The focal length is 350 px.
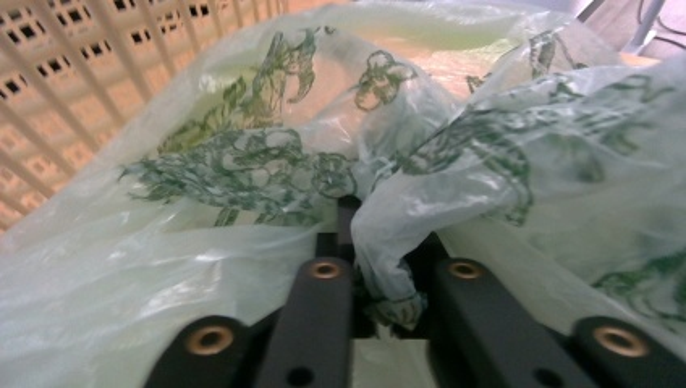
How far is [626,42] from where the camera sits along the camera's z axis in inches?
60.96

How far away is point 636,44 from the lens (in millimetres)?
1439

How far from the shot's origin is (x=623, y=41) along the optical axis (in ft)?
5.11

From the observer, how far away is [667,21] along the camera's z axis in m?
1.62
